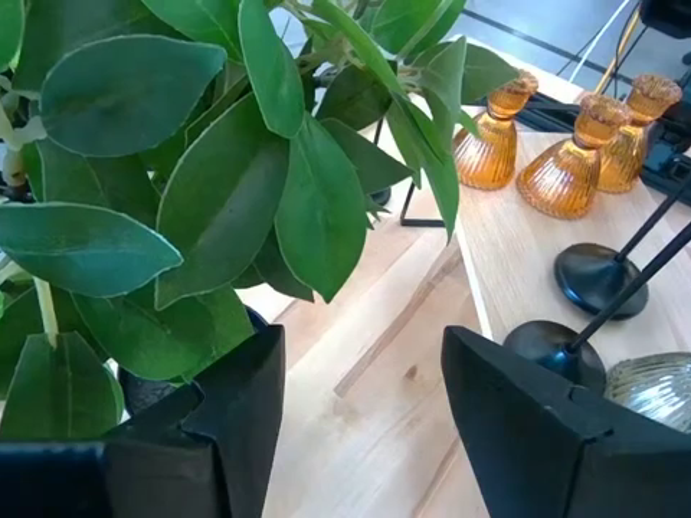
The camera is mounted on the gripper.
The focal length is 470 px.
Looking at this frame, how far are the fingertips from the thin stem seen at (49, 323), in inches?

3 in away.

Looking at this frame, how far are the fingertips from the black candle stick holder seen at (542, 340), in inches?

10 in away.

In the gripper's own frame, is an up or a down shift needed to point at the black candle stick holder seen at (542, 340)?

You'd move down.

